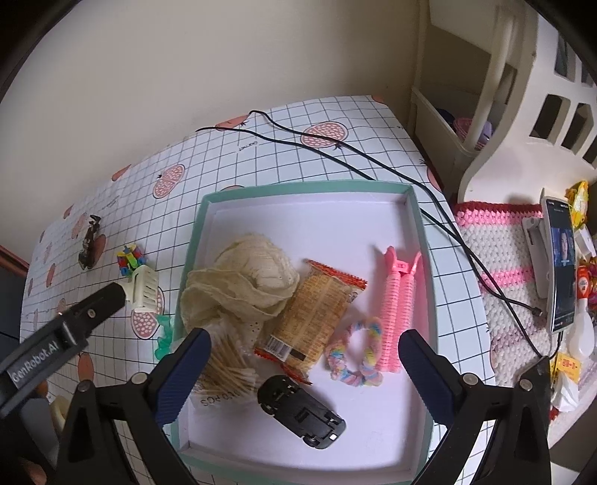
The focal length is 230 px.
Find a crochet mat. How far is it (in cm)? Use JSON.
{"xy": [496, 238], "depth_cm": 20.6}
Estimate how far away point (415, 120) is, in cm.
38.1
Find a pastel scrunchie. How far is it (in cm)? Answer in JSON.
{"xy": [355, 351], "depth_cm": 18.7}
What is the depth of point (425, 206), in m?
0.230
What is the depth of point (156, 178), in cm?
33.1
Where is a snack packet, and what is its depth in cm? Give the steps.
Position in the image: (317, 317)
Endpoints: (287, 303), (333, 331)
Size in pixels = sqrt((333 - 287)^2 + (331 - 303)^2) = 54 px
Actual size ≈ 4.4 cm
Depth = focal length * actual size / size in pixels = 230 * 4.4 / 54 = 18.7 cm
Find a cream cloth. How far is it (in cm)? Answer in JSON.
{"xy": [246, 283], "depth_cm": 18.1}
